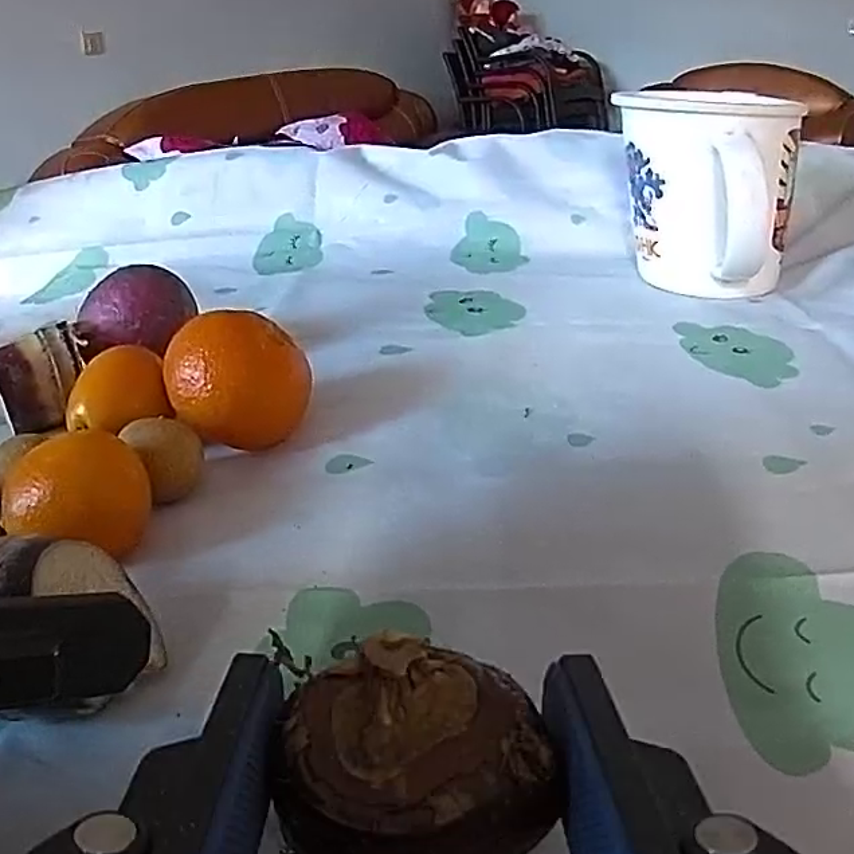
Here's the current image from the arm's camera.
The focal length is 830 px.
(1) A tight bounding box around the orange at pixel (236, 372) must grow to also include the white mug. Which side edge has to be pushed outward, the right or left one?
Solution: right
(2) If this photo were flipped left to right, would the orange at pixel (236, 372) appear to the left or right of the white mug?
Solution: right
